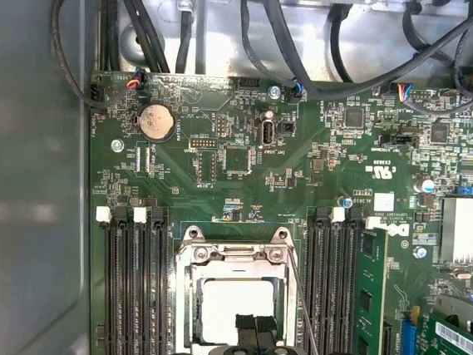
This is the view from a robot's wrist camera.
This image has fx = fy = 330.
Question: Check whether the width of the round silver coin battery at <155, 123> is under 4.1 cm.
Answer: yes

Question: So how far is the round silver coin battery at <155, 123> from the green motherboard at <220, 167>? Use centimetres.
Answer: 4.7

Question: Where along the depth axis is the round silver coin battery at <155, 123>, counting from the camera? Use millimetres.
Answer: 195

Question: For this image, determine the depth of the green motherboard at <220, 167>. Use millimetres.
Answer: 206

